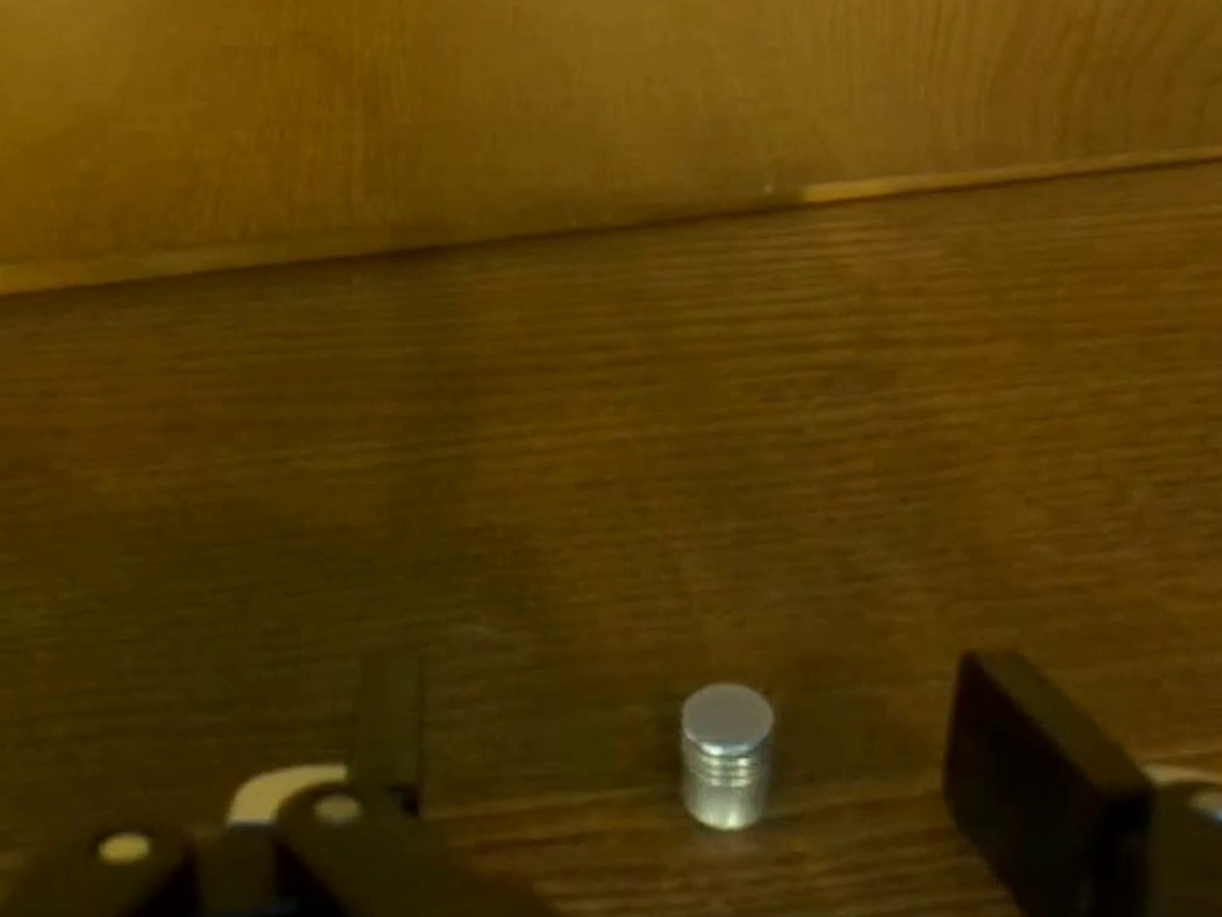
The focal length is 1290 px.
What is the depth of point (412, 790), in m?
0.13
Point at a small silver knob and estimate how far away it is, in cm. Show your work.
Position in the image: (726, 757)
Edge pixels: (727, 684), (727, 829)
Size in pixels = 829 - 684 = 145 px
Actual size ≈ 2.0 cm
Distance from the camera = focal length * actual size / size in pixels = 1290 * 2.0 / 145 = 17.8 cm
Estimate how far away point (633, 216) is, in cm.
30.1
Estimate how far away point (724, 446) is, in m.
0.24
